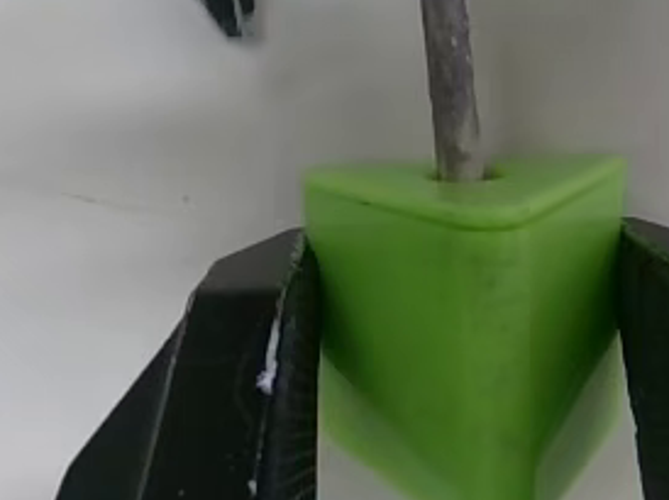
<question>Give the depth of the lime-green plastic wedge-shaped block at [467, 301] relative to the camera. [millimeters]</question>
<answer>79mm</answer>
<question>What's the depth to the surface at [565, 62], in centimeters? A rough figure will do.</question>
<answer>10cm</answer>
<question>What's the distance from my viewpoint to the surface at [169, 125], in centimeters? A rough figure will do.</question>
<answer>10cm</answer>
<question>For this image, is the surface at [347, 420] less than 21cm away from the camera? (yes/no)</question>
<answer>yes</answer>
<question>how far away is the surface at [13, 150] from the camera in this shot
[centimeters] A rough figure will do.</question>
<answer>10cm</answer>
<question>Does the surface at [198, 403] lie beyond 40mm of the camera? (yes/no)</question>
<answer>yes</answer>
